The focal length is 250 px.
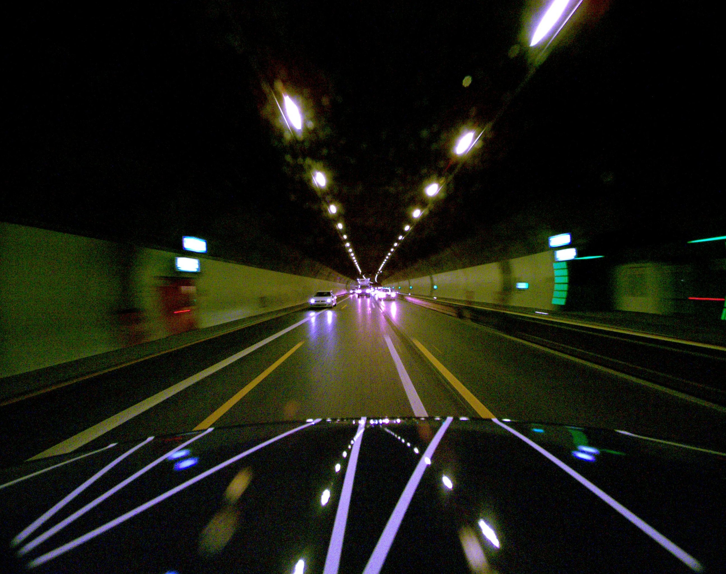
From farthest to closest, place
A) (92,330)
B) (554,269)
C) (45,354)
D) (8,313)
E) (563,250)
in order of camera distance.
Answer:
1. (554,269)
2. (563,250)
3. (92,330)
4. (45,354)
5. (8,313)

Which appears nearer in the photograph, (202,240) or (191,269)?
(191,269)

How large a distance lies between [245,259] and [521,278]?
652 inches

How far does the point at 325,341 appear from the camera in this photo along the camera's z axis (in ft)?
26.7

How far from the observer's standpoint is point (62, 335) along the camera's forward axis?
5948 millimetres

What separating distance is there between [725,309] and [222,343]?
15.0 metres

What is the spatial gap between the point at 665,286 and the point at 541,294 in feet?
16.5

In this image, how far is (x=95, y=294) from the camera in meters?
6.71

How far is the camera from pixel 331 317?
14801mm

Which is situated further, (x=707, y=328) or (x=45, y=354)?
(x=707, y=328)

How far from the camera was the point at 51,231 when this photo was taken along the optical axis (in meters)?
5.57

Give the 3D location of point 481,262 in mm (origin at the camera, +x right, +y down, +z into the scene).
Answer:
(9463, -2200, 20698)

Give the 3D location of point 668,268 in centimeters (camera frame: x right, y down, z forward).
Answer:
(1079, -75, 905)

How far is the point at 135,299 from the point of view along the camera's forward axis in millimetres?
7913

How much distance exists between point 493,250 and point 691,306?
10267 millimetres

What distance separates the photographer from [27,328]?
5360 mm

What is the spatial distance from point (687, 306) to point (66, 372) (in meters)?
17.7

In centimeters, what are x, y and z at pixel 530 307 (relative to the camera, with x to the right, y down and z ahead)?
(960, 105, 1472)

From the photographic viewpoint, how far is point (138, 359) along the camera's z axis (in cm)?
644

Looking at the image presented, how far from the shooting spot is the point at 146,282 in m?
8.28

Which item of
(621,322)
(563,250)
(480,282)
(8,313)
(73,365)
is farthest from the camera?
(480,282)

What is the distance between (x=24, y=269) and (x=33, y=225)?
93 centimetres

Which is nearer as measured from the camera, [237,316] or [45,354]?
[45,354]
